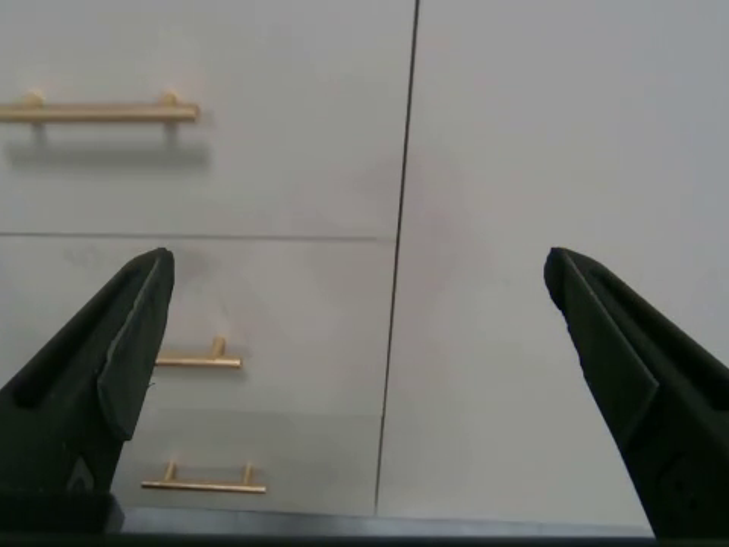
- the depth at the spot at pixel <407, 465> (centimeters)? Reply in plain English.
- Depth: 62.6 centimetres.
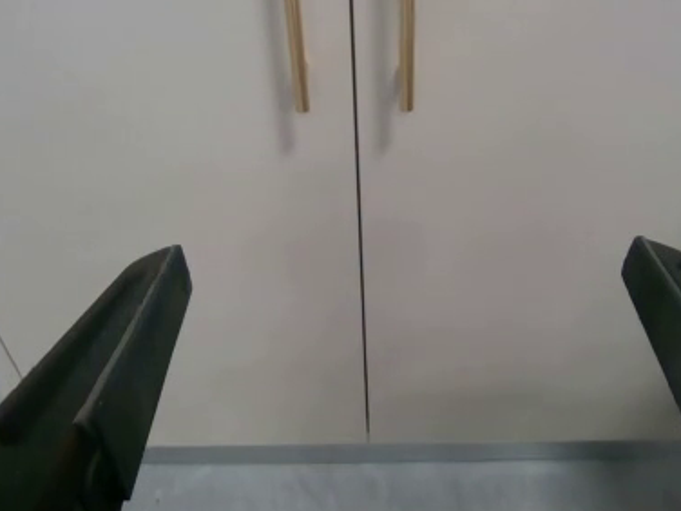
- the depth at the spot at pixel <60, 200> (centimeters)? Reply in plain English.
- Depth: 55.6 centimetres.
